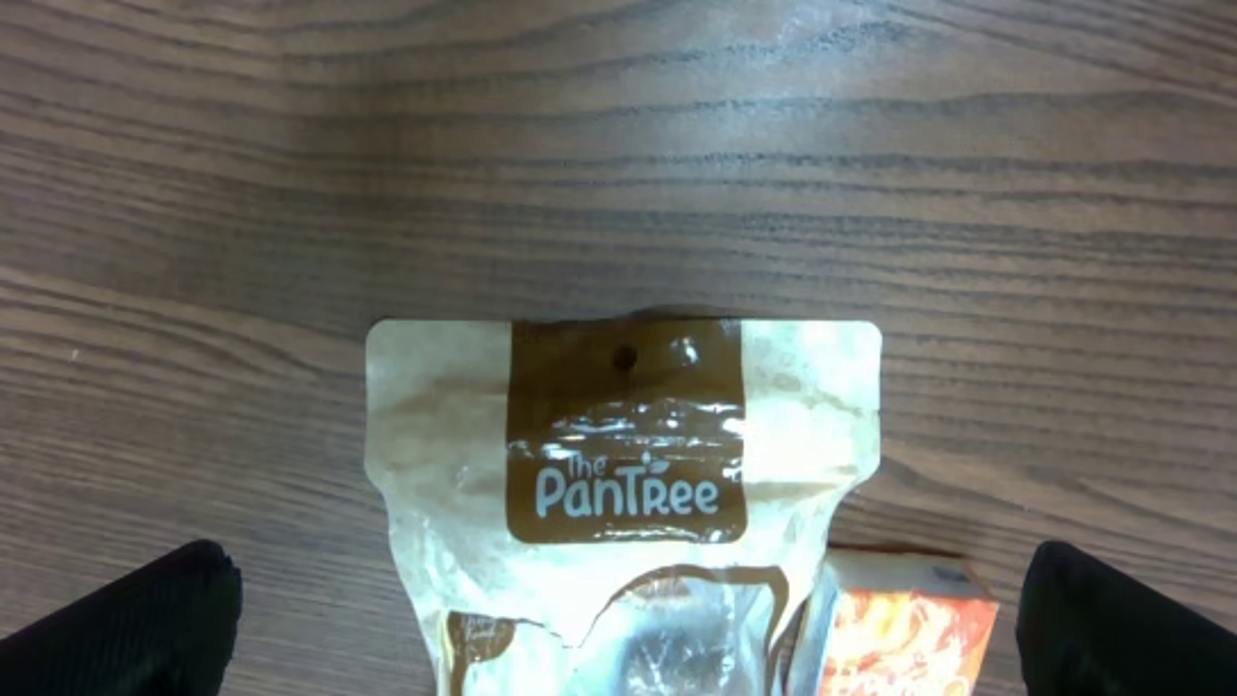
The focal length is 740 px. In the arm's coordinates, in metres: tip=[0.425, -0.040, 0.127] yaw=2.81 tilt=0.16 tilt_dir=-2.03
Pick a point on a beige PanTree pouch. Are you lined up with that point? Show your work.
Beige PanTree pouch: at (617, 460)
Spot straight below the gripper: (605, 307)
Error right in the picture ≈ 0.003 m
Error up in the picture ≈ -0.039 m
Picture right, in the arm's axes = (cos(yaw), sin(yaw)) = (cos(2.81), sin(2.81)) = (-0.946, 0.326)
Picture up, in the arm's axes = (-sin(yaw), cos(yaw)) = (-0.326, -0.946)
Move = error right · picture right + error up · picture up = 0.003 · (-0.946, 0.326) + (-0.039) · (-0.326, -0.946) = (0.010, 0.038) m
Goal = tip + move = (0.425, -0.040) + (0.010, 0.038) = (0.435, -0.002) m
Length of the move = √(0.010² + 0.038²) = 0.039 m
Lined up (within 0.02 m)? 0.039 ≥ 0.02, so no
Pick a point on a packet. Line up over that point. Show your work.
Packet: at (899, 608)
Spot straight below the gripper: (605, 307)
Error right in the picture ≈ 0.091 m
Error up in the picture ≈ -0.089 m
Picture right, in the arm's axes = (cos(yaw), sin(yaw)) = (cos(2.81), sin(2.81)) = (-0.946, 0.326)
Picture up, in the arm's axes = (-sin(yaw), cos(yaw)) = (-0.326, -0.946)
Move = error right · picture right + error up · picture up = 0.091 · (-0.946, 0.326) + (-0.089) · (-0.326, -0.946) = (-0.057, 0.114) m
Goal = tip + move = (0.425, -0.040) + (-0.057, 0.114) = (0.368, 0.074) m
Length of the move = √((-0.057)² + 0.114²) = 0.127 m
Lined up already (within 0.02 m)? 0.127 ≥ 0.02, so no
